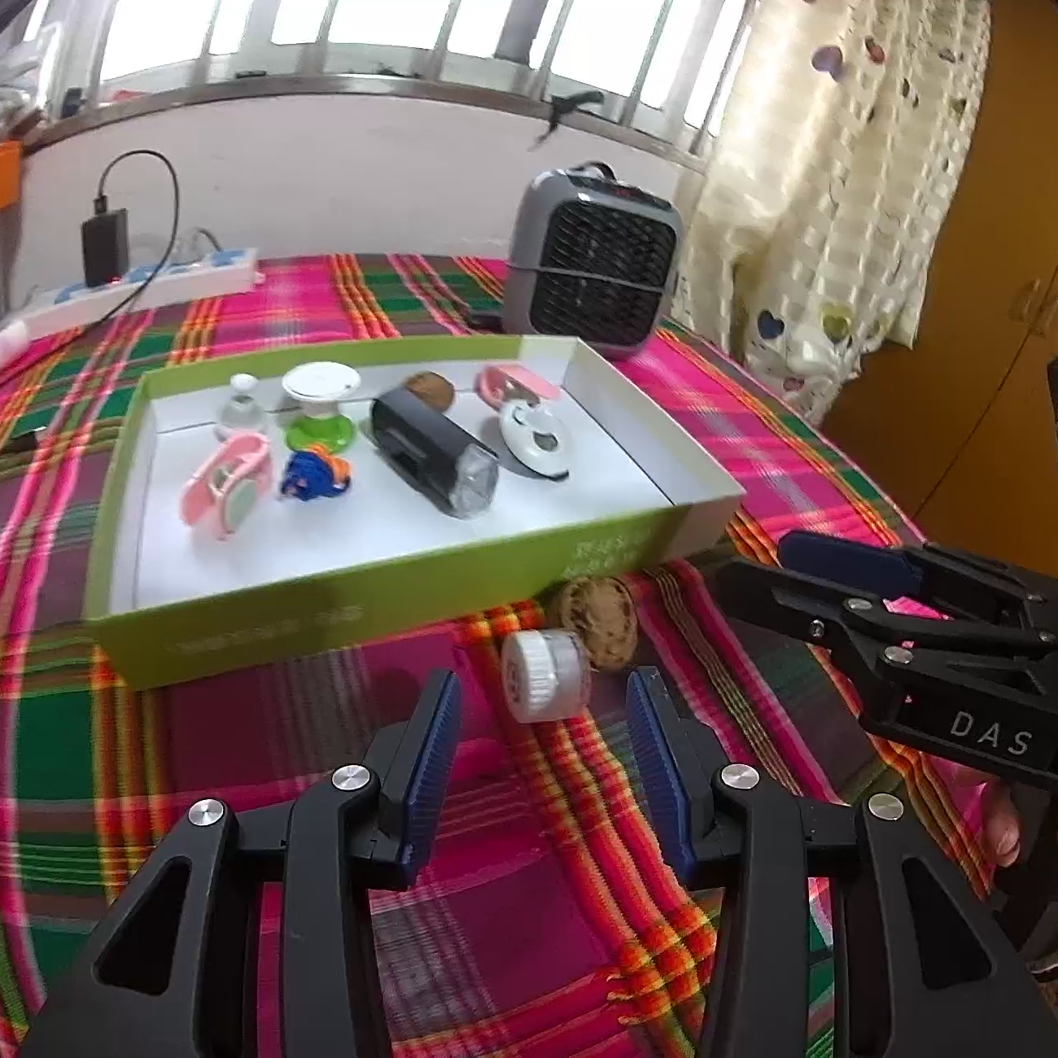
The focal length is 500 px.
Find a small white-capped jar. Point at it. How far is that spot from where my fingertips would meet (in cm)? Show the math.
Where the fingertips would meet: pixel (542, 684), depth ≈ 13.1 cm
Small white-capped jar: pixel (545, 676), depth ≈ 13.0 cm
Ahead = object depth − fingertip depth = 13.0 − 13.1 = -0.1 cm
Right of the fingertips ≈ 0.1 cm
Down from the fingertips ≈ -0.2 cm
Total distance = √(ahead² + right² + down²) = √((-0.1)² + 0.1² + (-0.2)²) = 0.2 cm
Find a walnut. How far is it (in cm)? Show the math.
Position in the image: (596, 623)
Edges: (567, 581), (635, 652)
Size in the image = √((635 − 567)² + (652 − 581)²) = 98 px
Actual size ≈ 3.1 cm
Distance = focal length × actual size / size in the image = 500 × 3.1 / 98 = 15.8 cm
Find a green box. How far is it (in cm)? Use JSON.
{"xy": [381, 603], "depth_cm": 13.9}
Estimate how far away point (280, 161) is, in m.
0.370
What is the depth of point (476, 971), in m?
0.091
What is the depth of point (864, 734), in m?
0.169
